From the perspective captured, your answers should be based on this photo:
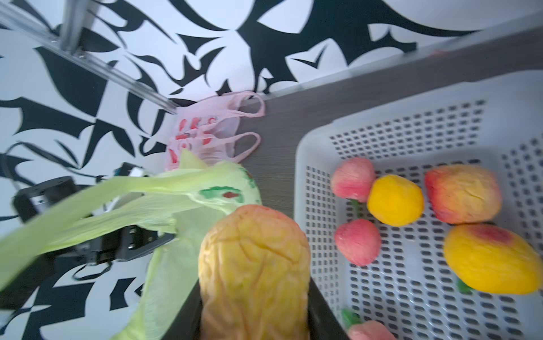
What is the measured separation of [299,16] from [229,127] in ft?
1.087

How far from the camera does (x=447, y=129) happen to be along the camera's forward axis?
9.19 inches

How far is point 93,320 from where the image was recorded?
629mm

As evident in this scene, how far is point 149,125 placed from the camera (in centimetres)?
74.0

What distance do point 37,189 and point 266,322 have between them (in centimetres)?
38.8

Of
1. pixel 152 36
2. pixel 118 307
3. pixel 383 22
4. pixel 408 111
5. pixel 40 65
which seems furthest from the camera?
pixel 118 307

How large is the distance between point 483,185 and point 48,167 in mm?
914

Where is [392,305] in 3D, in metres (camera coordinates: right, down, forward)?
(0.189, 0.178, 0.271)

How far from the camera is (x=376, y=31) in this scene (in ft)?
1.073

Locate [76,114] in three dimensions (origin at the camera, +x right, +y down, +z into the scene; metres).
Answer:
(-0.569, -0.165, 0.583)

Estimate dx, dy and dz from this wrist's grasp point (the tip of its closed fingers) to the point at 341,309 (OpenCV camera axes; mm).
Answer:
(127, 154, 207)

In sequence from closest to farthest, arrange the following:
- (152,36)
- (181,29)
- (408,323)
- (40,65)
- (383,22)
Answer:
(408,323) < (383,22) < (181,29) < (152,36) < (40,65)

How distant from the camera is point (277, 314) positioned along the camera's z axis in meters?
0.071

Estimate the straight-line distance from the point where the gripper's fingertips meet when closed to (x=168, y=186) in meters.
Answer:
0.123

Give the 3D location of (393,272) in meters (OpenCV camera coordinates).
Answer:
(0.195, 0.138, 0.280)

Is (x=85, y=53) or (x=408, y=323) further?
(x=85, y=53)

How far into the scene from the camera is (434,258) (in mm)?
256

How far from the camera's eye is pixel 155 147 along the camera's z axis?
2.495ft

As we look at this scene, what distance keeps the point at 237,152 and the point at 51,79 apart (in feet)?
1.850

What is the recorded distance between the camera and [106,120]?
640 millimetres

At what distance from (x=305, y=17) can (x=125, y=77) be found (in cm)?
63.4

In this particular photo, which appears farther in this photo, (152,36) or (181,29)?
(152,36)

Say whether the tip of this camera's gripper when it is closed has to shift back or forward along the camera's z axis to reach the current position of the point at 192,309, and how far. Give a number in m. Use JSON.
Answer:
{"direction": "back", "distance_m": 0.022}

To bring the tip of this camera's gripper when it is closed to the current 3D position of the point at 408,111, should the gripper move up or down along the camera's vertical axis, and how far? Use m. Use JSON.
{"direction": "up", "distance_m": 0.117}

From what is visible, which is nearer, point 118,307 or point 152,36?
point 152,36

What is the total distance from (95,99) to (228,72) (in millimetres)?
455

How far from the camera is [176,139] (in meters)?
0.733
